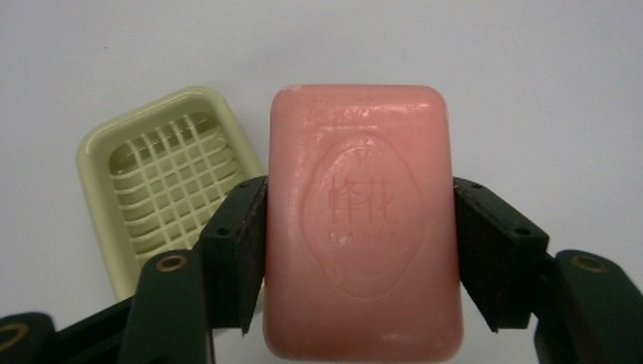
> How far does the spot at x=108, y=179 lie from the point of view of this shot? Reply in plain English.
About 17.7 centimetres from the camera.
> Point to the pale green soap dish.
x=163, y=178
